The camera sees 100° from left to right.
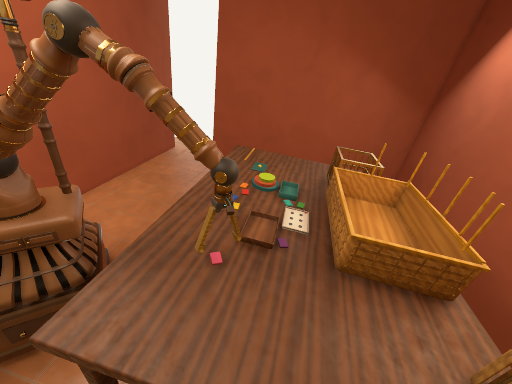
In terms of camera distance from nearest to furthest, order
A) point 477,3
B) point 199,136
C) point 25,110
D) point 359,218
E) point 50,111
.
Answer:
point 199,136, point 25,110, point 359,218, point 50,111, point 477,3

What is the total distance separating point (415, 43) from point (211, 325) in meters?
3.370

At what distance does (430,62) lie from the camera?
8.177ft

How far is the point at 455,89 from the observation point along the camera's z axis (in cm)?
232.2

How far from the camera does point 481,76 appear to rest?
2.010 m

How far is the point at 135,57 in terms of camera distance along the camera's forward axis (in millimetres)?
570

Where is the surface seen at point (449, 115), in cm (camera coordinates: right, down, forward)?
(208.2, -82.3, 231.9)

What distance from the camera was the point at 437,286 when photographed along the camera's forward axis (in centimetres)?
85.0

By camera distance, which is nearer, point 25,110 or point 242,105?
point 25,110

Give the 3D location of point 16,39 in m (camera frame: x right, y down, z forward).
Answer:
(-0.873, -0.556, 0.786)

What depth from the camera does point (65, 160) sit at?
6.616 ft

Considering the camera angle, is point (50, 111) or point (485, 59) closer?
point (50, 111)

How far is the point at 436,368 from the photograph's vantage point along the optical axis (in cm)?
65.1

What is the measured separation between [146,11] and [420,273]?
3.528m

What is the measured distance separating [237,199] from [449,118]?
2.542 meters

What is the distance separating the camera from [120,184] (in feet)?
8.318

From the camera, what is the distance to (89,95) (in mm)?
2095

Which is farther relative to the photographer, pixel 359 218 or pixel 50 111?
pixel 50 111

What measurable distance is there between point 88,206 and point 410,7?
394.2cm

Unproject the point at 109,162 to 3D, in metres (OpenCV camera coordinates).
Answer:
(-1.707, -0.344, 2.511)

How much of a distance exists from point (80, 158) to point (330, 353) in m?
2.619

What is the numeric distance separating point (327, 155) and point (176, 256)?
2.866 meters

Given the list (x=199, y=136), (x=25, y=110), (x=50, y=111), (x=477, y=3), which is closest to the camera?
(x=199, y=136)
